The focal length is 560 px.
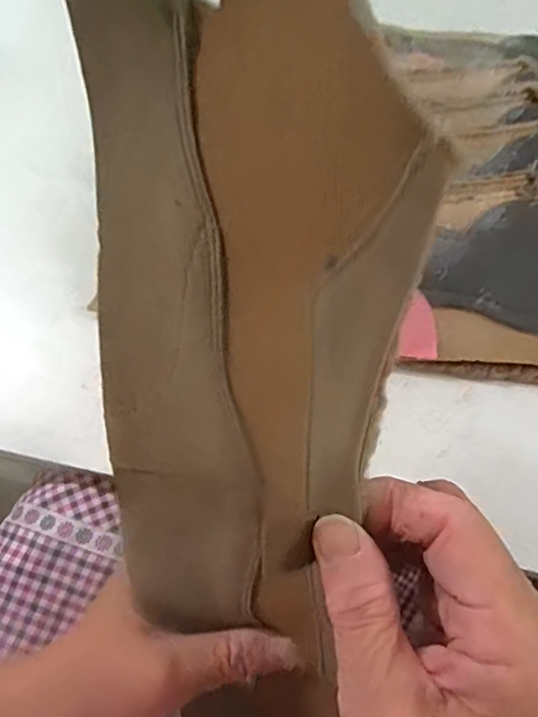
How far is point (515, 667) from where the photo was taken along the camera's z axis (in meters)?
0.147

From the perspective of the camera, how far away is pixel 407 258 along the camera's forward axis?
15.8cm

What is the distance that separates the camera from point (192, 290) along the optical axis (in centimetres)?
19.1

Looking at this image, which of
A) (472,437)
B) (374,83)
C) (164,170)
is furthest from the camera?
(472,437)

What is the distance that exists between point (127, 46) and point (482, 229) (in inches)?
11.35

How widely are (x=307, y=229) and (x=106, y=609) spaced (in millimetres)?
183

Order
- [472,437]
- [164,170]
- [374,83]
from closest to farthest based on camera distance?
[374,83] < [164,170] < [472,437]

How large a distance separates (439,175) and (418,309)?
24.8cm

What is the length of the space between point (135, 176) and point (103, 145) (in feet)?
0.053

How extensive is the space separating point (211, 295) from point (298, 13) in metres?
0.085

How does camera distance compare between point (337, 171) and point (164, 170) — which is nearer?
point (337, 171)

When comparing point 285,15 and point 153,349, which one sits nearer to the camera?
point 285,15

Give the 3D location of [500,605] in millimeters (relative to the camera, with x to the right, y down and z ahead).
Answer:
(65, 69, 155)

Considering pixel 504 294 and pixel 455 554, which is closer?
pixel 455 554

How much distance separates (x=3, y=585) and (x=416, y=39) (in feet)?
1.898

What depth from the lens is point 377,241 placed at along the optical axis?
16.0cm

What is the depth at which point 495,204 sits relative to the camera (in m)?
0.399

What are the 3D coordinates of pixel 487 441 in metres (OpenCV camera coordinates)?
(0.151, 0.058, 0.391)

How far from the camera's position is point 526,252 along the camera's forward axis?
1.293 feet

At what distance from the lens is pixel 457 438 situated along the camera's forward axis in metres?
0.390

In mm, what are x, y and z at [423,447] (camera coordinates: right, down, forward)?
(106, 61, 383)

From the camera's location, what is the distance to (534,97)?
436 mm

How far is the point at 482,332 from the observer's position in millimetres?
398
